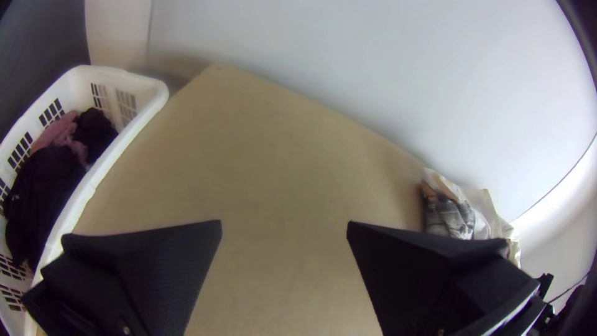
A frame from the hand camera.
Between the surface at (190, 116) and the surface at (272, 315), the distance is 31.6 cm.
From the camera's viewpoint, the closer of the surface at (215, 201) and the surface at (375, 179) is the surface at (215, 201).
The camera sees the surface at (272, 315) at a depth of 20.2 cm.
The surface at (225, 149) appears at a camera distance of 31.2 cm.
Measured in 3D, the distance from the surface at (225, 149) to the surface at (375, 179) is 27.3 cm.
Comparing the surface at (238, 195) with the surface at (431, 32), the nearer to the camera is the surface at (238, 195).
